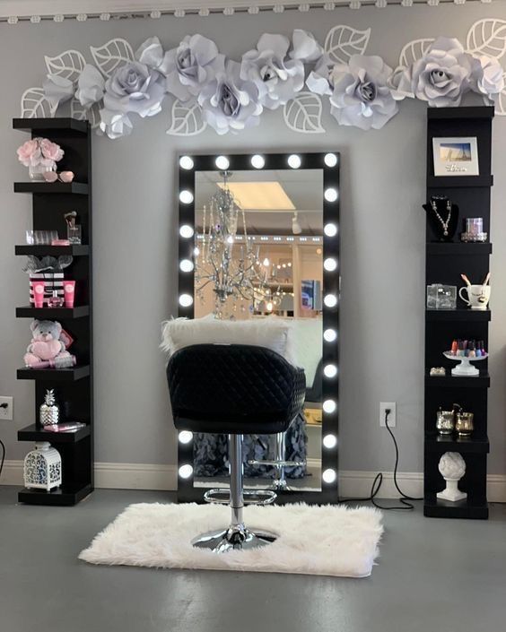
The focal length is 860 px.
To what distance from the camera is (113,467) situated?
439cm

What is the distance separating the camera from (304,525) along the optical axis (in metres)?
3.66

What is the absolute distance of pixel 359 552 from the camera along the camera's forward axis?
3.31m

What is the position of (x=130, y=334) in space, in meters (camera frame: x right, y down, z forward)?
(-0.62, 0.10, 4.36)

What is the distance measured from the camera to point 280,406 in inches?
127

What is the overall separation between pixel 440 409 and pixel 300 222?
1.11m

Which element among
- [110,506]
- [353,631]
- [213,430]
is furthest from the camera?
[110,506]

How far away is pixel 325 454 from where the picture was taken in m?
4.14

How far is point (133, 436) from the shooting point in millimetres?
4387

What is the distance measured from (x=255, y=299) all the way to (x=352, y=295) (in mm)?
472

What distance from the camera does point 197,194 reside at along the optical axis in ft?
13.9

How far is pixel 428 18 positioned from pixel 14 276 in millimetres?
2401

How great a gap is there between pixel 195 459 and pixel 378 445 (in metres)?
0.90

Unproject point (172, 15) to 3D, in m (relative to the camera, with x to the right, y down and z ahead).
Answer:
(-0.39, -1.47, 4.22)

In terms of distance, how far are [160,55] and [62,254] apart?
1063 mm

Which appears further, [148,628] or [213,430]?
[213,430]

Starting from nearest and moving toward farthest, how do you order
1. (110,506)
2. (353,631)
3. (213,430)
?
(353,631)
(213,430)
(110,506)

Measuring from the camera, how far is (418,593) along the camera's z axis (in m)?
3.01

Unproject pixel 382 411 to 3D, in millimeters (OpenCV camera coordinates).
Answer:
(632, 468, 4211)

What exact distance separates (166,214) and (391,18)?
1428 mm

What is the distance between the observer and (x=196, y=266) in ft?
13.9

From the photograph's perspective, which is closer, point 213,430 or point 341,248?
point 213,430

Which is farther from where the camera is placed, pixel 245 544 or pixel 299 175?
pixel 299 175
